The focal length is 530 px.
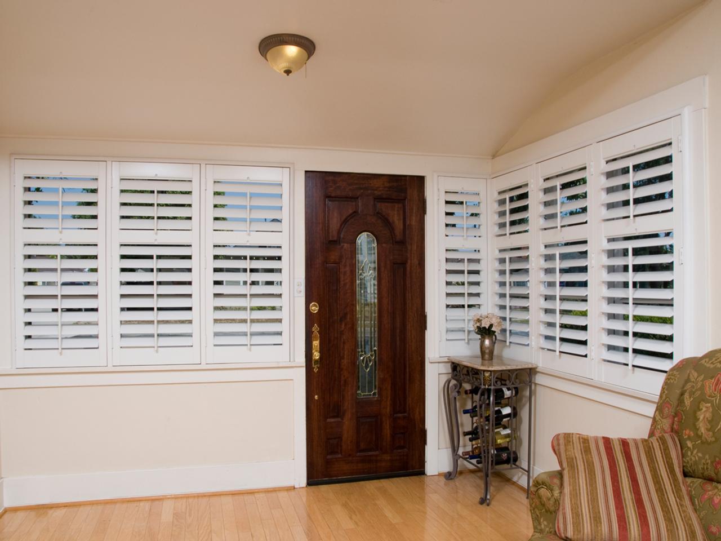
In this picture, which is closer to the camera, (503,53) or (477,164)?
(503,53)

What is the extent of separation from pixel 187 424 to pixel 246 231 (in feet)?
4.40

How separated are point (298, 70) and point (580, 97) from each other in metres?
1.63

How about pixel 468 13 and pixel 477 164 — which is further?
pixel 477 164

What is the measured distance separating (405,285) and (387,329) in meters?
0.35

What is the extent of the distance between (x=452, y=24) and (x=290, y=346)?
2.23 meters

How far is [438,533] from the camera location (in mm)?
2924

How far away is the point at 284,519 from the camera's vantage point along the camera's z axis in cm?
311

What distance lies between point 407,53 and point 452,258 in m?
1.59

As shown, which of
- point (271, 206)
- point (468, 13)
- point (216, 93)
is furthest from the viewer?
point (271, 206)

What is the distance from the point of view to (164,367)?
3.46 m

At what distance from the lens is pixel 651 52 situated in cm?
260

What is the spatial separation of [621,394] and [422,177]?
78.4 inches

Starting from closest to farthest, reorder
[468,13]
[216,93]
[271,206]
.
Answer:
1. [468,13]
2. [216,93]
3. [271,206]

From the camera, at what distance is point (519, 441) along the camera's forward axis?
363 cm

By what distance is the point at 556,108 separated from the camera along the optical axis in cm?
329

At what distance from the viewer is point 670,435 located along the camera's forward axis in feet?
6.69

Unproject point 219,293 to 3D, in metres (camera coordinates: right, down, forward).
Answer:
(-0.94, 0.16, 3.53)

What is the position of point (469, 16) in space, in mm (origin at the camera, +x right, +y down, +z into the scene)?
(505, -1177, 2447)

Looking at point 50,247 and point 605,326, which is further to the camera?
point 50,247

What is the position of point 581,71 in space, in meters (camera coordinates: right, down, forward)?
(1.26, -1.14, 3.02)

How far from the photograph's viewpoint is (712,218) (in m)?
2.29

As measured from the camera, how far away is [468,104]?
11.0ft
